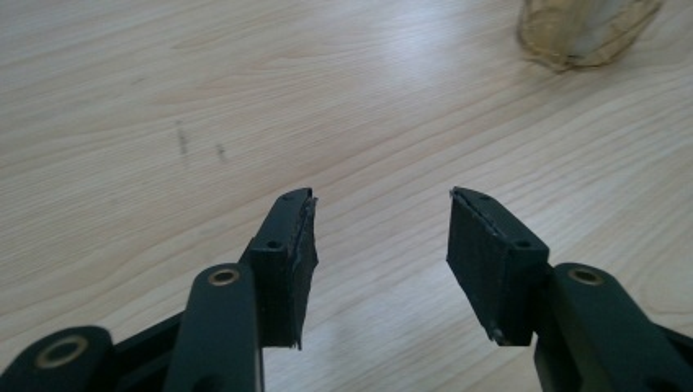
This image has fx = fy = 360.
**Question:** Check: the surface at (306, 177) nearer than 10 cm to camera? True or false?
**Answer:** False.

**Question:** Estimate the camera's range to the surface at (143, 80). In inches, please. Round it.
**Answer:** Approx. 10 in.

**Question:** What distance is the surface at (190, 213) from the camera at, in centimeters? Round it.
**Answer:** Approx. 19 cm.

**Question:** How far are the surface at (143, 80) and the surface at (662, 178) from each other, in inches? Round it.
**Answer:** Approx. 13 in.

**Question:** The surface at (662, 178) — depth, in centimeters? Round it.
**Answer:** Approx. 18 cm.

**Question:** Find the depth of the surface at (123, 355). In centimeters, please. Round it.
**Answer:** Approx. 6 cm.

